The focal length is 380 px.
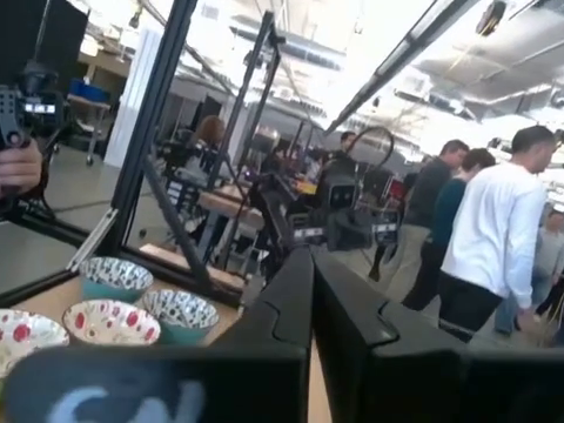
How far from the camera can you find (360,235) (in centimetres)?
57.7

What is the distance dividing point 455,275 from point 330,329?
1.936 meters

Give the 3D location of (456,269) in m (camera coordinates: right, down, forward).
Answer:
(0.818, 0.273, 1.817)

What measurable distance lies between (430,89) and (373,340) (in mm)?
4961

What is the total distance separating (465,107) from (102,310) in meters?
4.832

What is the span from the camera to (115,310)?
0.528m

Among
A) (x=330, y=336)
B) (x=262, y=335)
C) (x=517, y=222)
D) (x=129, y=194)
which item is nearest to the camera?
(x=262, y=335)

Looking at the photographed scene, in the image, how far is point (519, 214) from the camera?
1665 mm

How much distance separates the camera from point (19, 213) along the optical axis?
2.614ft

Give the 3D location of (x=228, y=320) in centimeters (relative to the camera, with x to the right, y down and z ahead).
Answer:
(-10.2, 20.6, 72.6)

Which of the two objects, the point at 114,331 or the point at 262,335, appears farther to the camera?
the point at 114,331

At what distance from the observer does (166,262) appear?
0.834 m

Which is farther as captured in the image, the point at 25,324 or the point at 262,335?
the point at 25,324

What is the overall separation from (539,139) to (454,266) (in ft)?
2.357

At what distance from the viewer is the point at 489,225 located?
1741mm

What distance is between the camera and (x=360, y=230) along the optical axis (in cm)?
57.7

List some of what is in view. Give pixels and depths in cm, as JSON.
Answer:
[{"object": "table", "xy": [194, 315], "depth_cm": 61.7}]

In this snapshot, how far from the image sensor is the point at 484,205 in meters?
1.761
